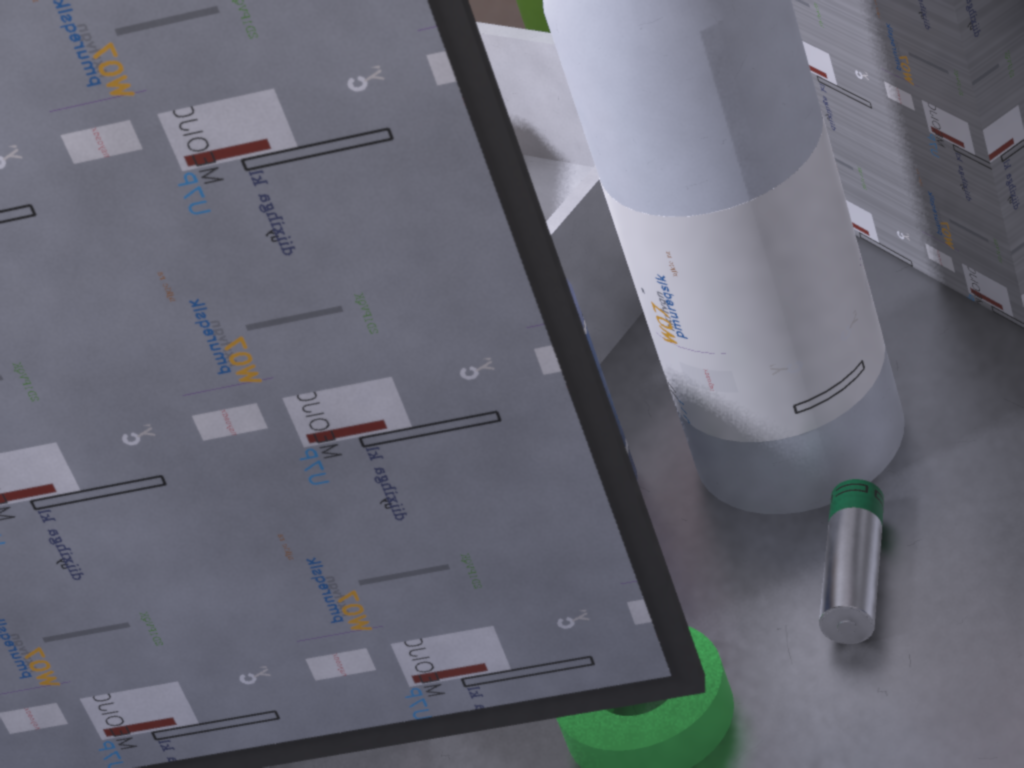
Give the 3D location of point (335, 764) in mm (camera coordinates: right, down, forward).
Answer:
(-69, 148, 1191)

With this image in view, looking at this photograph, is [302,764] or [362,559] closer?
[362,559]

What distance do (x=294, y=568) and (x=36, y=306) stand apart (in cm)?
12.8

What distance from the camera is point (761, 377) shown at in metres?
1.18

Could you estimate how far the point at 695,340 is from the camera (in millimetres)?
1176

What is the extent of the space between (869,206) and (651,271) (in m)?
0.19

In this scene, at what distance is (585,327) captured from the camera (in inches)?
47.96

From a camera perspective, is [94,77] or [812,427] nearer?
[94,77]

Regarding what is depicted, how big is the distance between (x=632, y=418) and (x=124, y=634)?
1.152 ft

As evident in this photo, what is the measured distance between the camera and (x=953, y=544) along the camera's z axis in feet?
3.89

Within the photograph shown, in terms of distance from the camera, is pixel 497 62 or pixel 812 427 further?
pixel 497 62

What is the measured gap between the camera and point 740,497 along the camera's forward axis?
123.0 centimetres

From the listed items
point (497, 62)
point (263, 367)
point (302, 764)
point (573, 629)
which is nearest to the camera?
point (263, 367)

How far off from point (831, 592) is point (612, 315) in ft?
0.72

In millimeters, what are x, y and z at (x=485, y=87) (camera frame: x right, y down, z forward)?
(-7, -83, 856)

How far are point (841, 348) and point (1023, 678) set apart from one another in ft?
0.49

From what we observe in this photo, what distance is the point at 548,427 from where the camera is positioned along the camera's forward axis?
0.94 metres

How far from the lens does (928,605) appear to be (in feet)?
3.82

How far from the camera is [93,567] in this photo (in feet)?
3.23

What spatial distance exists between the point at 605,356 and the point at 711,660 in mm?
221

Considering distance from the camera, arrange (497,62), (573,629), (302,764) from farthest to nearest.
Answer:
(497,62) > (302,764) > (573,629)

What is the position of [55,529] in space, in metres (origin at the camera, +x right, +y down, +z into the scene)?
(-0.145, 0.046, 0.973)

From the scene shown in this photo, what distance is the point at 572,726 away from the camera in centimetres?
114.3
